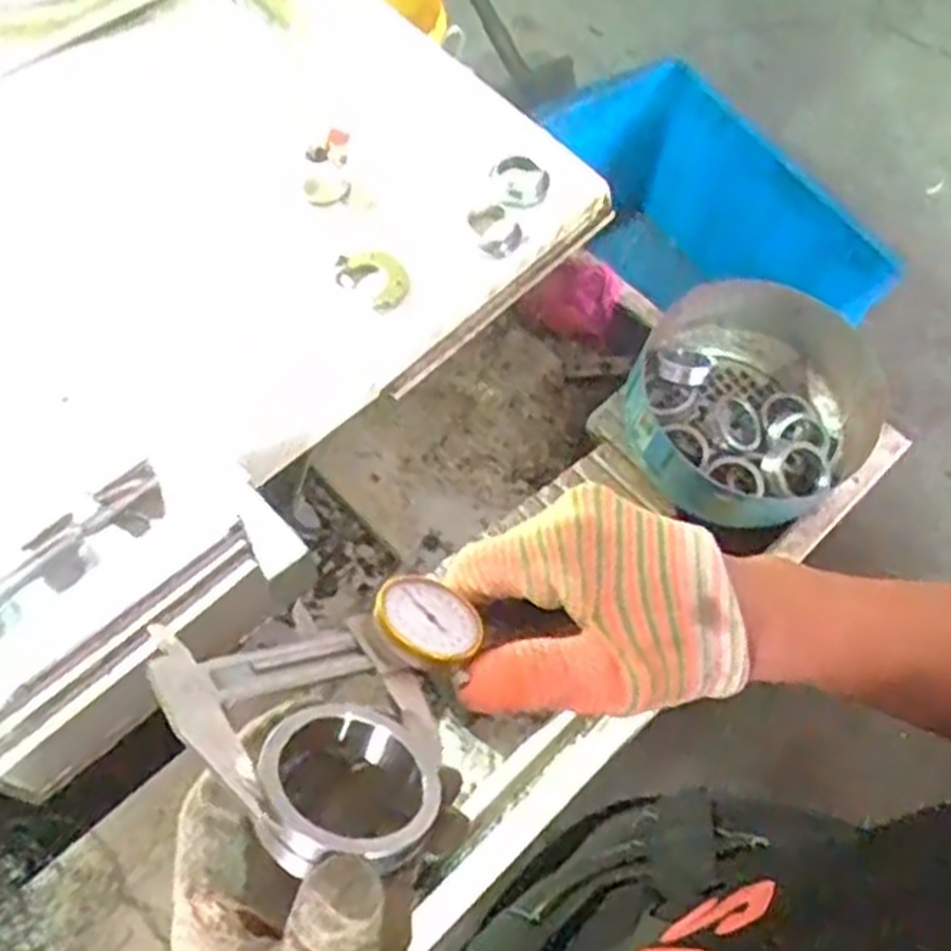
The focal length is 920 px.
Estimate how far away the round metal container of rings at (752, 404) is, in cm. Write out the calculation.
Edges: (622, 404), (884, 404)
Actual size: about 22.1 cm
Apparent size = 884 - 622 = 262 px
Depth = focal length * actual size / apparent size = 920 * 22.1 / 262 = 77.6 cm
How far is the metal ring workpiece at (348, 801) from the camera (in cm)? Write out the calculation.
Edges: (259, 790), (442, 790)
Actual size: about 5.1 cm
Apparent size = 442 - 259 = 183 px
Depth = focal length * actual size / apparent size = 920 * 5.1 / 183 = 25.6 cm
